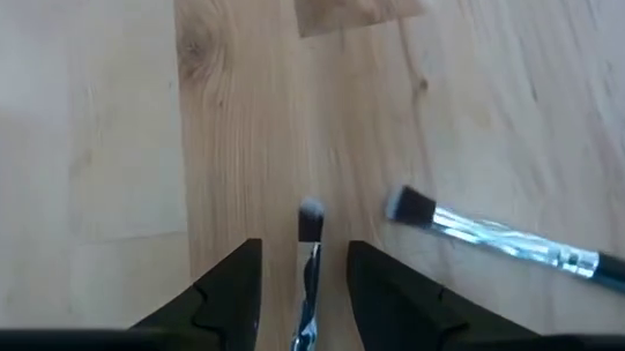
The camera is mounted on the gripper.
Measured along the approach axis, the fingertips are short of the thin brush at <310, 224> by 0.5 cm.
